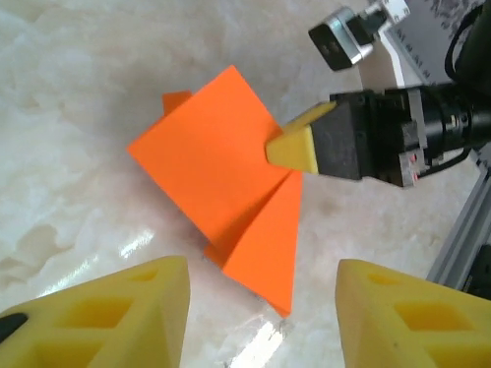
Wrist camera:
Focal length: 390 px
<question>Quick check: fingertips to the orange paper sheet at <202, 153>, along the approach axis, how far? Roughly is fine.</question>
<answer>0.15 metres</answer>
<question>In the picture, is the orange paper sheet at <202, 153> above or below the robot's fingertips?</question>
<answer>above</answer>
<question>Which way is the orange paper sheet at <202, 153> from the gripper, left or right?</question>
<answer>left</answer>
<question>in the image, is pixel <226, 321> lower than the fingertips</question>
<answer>yes</answer>
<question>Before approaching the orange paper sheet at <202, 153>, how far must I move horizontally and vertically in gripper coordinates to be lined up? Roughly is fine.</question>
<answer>left by 0.04 metres; down by 0.05 metres</answer>
